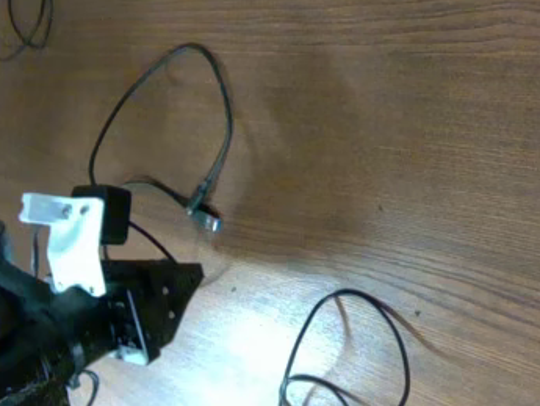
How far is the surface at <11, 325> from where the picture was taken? About 0.304 metres from the camera.
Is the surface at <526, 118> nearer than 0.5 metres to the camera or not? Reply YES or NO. YES.
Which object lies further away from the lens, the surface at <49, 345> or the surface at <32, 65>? The surface at <32, 65> is further.
